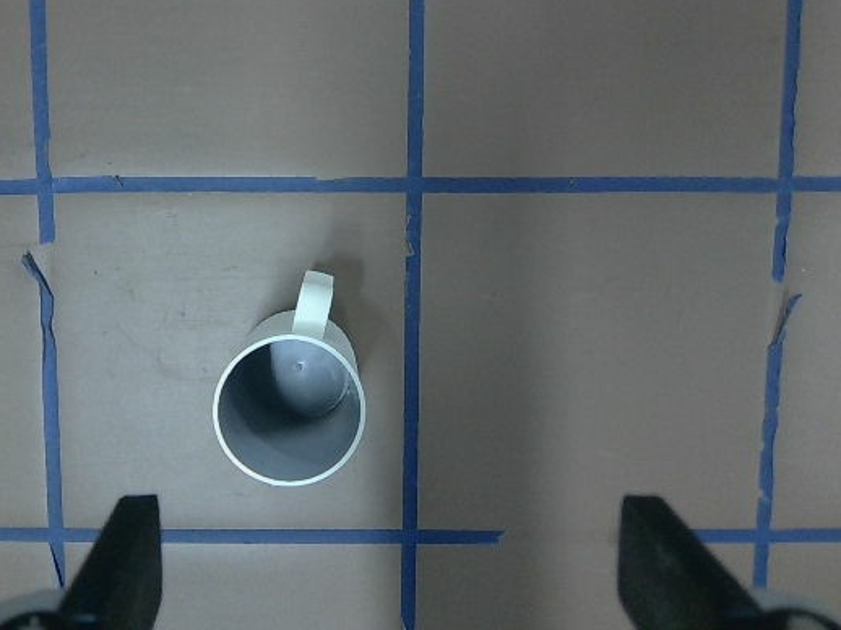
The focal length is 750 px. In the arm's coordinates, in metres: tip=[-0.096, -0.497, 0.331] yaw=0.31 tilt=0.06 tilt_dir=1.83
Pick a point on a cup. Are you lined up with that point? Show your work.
Cup: at (291, 395)
Going straight down, the gripper lands at: (347, 304)
Offset right in the picture ≈ -0.038 m
Offset up in the picture ≈ -0.061 m
Picture right, in the arm's axes = (cos(yaw), sin(yaw)) = (cos(0.31), sin(0.31)) = (0.952, 0.305)
Picture up, in the arm's axes = (-sin(yaw), cos(yaw)) = (-0.305, 0.952)
Move = offset right × picture right + offset up × picture up = -0.038 × (0.952, 0.305) + (-0.061) × (-0.305, 0.952) = (-0.018, -0.070) m
Goal = tip + move = (-0.096, -0.497) + (-0.018, -0.070) = (-0.114, -0.567) m
Length of the move = √((-0.018)² + (-0.070)²) = 0.072 m
Lined up (within 0.02 m)? 0.072 ≥ 0.02, so no
